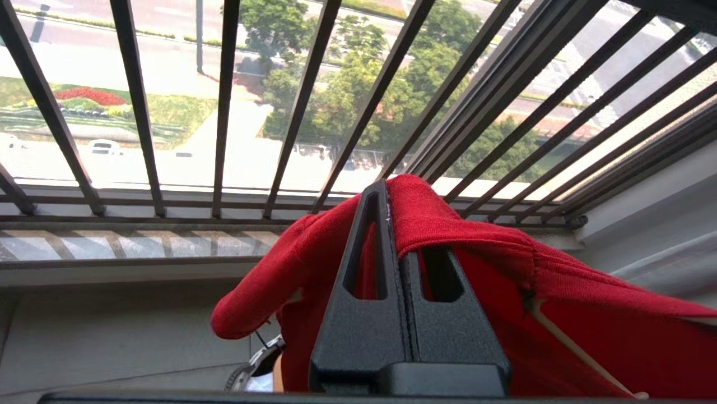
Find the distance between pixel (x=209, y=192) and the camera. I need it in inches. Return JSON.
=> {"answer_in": 35.6}
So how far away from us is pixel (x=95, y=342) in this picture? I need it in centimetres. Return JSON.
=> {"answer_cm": 102.3}
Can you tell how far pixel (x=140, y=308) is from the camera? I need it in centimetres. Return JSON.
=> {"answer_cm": 109.9}
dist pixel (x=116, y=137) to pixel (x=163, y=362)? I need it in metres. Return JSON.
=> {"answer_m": 0.707}
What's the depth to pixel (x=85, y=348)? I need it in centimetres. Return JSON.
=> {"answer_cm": 100.8}
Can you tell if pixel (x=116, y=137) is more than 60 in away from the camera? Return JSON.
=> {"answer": false}
